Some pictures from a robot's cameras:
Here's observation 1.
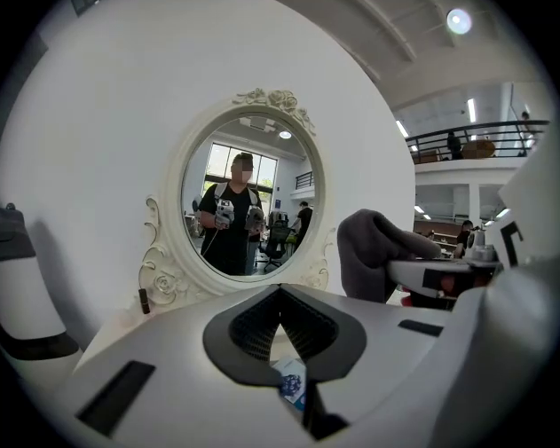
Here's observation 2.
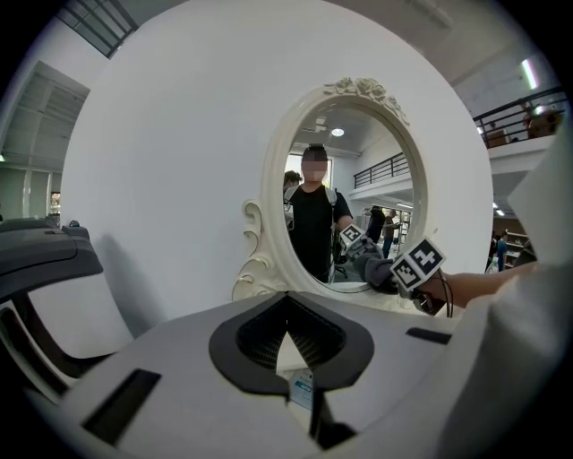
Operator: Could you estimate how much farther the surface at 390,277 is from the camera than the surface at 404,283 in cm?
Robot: about 8.3 centimetres
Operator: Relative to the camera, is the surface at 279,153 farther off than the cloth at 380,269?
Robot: no
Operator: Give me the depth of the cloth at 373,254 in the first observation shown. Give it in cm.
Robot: about 13.1 centimetres
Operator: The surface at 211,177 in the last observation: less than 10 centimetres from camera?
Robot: no
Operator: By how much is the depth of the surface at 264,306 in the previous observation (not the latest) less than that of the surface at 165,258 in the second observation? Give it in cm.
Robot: 22.6 centimetres
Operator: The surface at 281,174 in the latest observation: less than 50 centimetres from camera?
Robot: yes
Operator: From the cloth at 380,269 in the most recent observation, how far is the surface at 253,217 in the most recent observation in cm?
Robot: about 35.9 centimetres
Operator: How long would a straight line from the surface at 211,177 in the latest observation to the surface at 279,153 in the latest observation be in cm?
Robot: about 16.6 centimetres
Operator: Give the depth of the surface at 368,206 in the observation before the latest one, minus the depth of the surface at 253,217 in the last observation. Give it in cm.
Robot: 31.6 centimetres
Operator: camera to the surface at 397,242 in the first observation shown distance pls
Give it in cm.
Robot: about 12.9 centimetres
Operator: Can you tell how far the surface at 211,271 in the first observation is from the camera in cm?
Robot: about 34.9 centimetres
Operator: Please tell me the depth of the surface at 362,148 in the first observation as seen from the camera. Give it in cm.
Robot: about 55.5 centimetres
